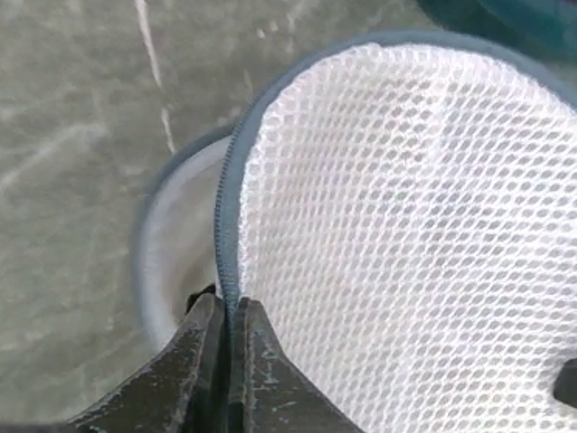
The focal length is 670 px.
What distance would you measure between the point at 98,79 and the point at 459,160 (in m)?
0.232

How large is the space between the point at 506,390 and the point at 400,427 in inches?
1.37

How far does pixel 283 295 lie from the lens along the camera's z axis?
0.171 metres

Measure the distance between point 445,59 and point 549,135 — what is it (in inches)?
1.50

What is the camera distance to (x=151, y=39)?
37.7cm

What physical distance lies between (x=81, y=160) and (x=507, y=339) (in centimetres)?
23.3

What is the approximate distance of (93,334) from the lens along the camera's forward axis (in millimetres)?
322

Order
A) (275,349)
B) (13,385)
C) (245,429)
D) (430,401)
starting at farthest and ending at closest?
(13,385)
(430,401)
(275,349)
(245,429)

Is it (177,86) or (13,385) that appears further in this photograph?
(177,86)

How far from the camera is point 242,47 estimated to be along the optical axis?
39.8 cm

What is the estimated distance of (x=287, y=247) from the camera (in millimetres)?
170

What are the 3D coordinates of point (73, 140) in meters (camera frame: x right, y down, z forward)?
(-0.112, -0.039, 0.345)

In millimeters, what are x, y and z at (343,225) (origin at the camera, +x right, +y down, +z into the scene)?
(15, 3, 184)

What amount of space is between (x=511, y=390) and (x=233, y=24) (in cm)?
27.7

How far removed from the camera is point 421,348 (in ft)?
0.650

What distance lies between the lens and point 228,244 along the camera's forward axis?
0.147 m

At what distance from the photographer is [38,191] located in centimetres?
33.1

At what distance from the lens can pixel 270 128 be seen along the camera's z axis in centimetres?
15.7

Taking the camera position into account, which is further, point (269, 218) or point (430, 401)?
point (430, 401)

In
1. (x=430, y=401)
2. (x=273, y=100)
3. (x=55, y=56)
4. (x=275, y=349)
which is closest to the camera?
(x=275, y=349)

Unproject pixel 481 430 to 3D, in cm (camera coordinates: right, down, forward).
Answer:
(5.7, 6.4, 20.0)

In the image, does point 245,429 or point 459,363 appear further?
point 459,363

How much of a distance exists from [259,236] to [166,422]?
0.265 ft
